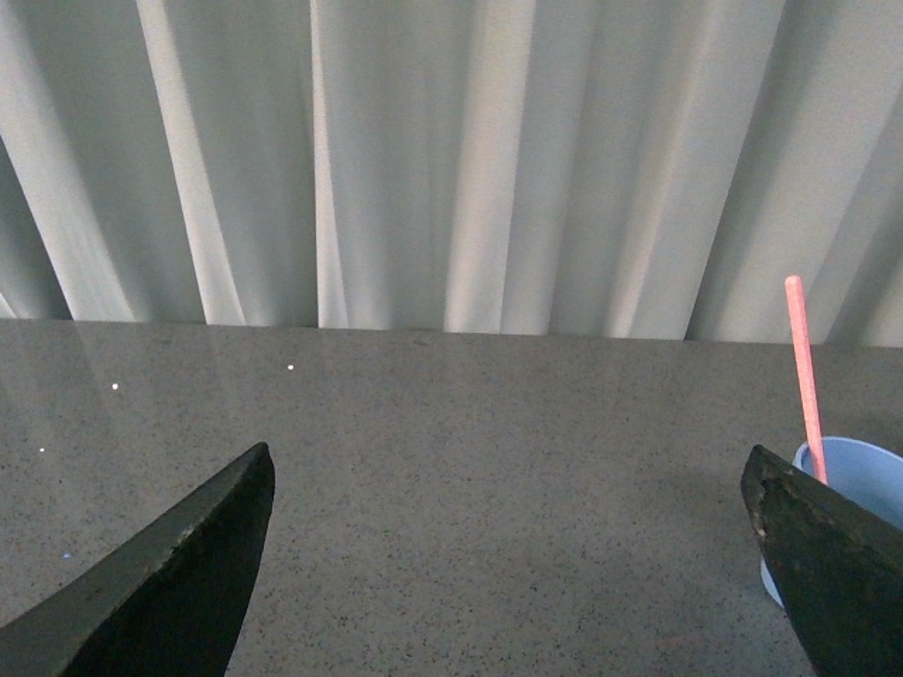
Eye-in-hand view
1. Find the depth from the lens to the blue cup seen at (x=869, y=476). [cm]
The range from the camera to the blue cup seen at (x=869, y=476) is 35.2 centimetres.
